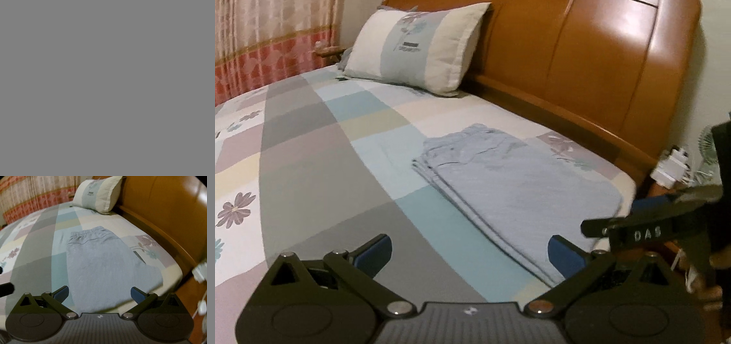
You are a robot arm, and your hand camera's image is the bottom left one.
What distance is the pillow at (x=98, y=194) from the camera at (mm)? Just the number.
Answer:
574
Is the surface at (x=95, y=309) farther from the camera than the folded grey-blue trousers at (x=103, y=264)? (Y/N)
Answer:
N
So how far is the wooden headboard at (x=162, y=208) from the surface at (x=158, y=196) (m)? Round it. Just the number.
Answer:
0.07
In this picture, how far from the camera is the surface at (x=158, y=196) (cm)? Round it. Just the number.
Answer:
31
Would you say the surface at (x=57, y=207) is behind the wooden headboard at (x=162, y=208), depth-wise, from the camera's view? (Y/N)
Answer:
Y
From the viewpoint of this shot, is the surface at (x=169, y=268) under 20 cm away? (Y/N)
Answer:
N
